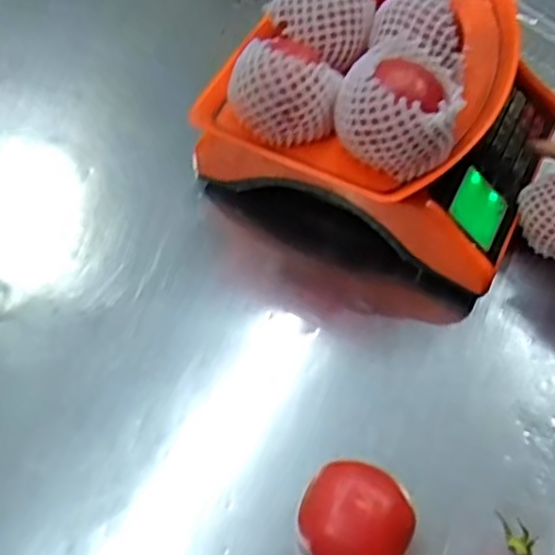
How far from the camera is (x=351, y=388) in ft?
1.866

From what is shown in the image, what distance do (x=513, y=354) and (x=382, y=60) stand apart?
272 millimetres

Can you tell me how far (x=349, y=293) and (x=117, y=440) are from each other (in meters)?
0.238

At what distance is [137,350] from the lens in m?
0.597

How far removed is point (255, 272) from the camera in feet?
2.082

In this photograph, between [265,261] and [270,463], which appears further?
[265,261]

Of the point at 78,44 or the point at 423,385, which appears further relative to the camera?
the point at 78,44

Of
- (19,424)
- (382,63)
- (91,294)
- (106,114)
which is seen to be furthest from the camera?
(106,114)

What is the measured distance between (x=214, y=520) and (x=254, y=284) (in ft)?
0.676

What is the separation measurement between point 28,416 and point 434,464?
1.059ft

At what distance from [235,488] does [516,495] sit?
0.213m

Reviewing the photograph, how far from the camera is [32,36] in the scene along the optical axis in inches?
31.33

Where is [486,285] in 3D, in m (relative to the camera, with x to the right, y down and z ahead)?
(0.181, 0.007, 0.601)

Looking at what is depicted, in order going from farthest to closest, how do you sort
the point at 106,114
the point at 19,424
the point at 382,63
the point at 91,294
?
1. the point at 106,114
2. the point at 91,294
3. the point at 19,424
4. the point at 382,63

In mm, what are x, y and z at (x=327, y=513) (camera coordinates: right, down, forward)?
(34, 158, 473)

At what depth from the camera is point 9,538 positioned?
52.0 cm

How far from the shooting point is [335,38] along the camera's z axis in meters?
0.558

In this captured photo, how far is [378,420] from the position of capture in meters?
0.557

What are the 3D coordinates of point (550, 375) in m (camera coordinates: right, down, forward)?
(0.229, 0.082, 0.586)

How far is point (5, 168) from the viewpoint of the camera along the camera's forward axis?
27.24 inches

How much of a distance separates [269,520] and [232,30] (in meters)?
0.514

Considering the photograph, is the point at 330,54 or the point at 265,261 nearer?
the point at 330,54

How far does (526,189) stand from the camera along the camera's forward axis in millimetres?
630
